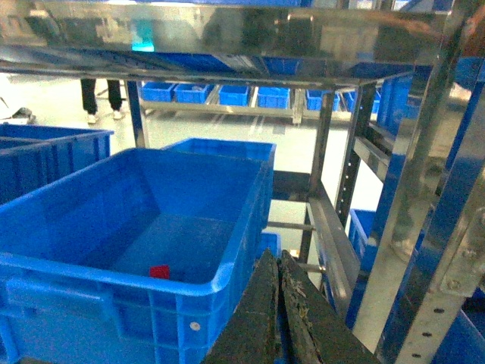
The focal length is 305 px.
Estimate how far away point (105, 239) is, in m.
0.632
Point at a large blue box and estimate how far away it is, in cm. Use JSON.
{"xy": [227, 250], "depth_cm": 33.1}
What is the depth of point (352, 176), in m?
1.022
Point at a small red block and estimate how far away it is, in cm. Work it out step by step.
Pixel: (160, 271)
Endpoints: (149, 272), (169, 272)
Size in pixels = 169 − 149 = 20 px
True size ≈ 3.2 cm
Distance = focal length × true size / size in pixels = 305 × 3.2 / 20 = 48.8 cm
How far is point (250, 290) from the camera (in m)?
0.077
